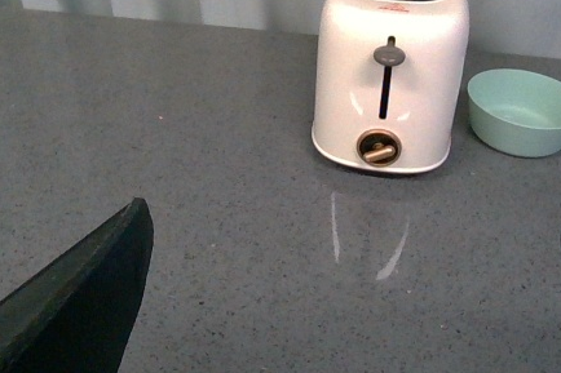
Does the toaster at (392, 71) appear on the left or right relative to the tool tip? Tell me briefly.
Right, no doubt.
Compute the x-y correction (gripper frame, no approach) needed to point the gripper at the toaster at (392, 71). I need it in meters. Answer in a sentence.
Move 0.060 metres right and 0.109 metres down.
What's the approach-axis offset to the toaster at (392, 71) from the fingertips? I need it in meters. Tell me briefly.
About 0.296 metres along the axis.
